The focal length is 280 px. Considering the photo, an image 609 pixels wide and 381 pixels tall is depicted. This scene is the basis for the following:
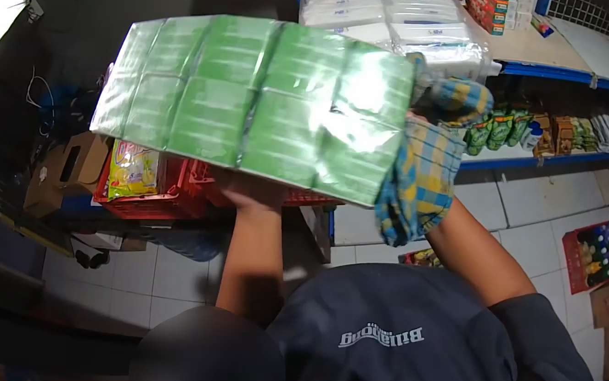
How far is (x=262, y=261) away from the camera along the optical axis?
1.149 ft

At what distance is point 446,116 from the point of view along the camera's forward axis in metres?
0.26

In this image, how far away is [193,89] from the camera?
0.25 metres

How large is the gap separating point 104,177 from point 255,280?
66.7 centimetres

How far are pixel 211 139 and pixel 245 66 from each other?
0.07 m

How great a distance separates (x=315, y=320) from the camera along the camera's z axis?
0.907ft

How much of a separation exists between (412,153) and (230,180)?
0.20 m

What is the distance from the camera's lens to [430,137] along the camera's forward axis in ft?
0.88

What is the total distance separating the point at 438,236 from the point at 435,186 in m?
0.07

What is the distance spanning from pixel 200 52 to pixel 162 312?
1528 mm

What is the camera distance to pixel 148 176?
0.65 meters

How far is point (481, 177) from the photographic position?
119.1cm

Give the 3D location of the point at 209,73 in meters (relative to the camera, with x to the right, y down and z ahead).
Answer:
(-0.092, -0.112, 0.244)

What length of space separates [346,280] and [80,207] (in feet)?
3.97

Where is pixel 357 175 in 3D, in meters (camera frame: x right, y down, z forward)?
(0.048, -0.014, 0.253)

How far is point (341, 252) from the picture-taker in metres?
1.34

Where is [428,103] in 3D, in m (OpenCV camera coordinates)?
(0.129, -0.090, 0.263)

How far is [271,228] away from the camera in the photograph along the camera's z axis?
13.95 inches
